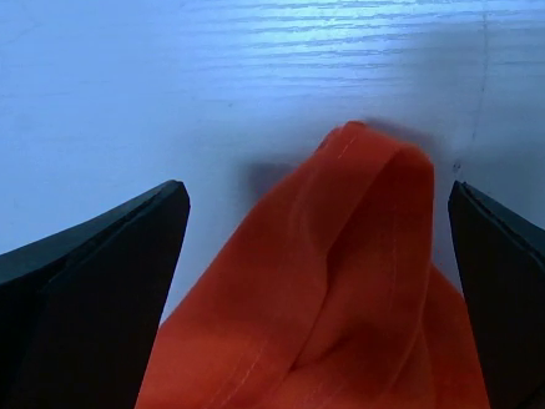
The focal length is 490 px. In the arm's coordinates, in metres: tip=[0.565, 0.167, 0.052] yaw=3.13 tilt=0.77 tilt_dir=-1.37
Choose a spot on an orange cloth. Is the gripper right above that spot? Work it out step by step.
Orange cloth: pixel (322, 326)
Where the gripper would land: (327, 184)
Offset right in the picture ≈ -0.002 m
Offset up in the picture ≈ -0.051 m
Picture right, in the arm's axes = (cos(yaw), sin(yaw)) = (cos(3.13), sin(3.13)) = (-1.000, 0.012)
Picture up, in the arm's axes = (-sin(yaw), cos(yaw)) = (-0.012, -1.000)
Move = offset right · picture right + offset up · picture up = -0.002 · (-1.000, 0.012) + (-0.051) · (-0.012, -1.000) = (0.003, 0.051) m
New position = tip + move = (0.565, 0.167) + (0.003, 0.051) = (0.568, 0.218) m
Distance to move = √(0.003² + 0.051²) = 0.051 m
Lined up (within 0.02 m)? 0.051 ≥ 0.02, so no
